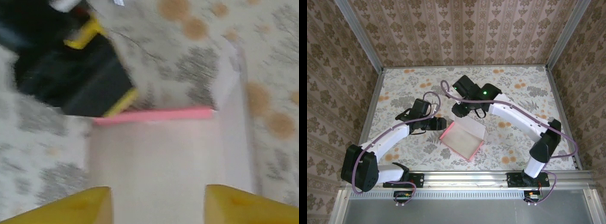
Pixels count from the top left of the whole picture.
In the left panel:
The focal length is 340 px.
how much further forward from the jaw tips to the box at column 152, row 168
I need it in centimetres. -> 21 centimetres
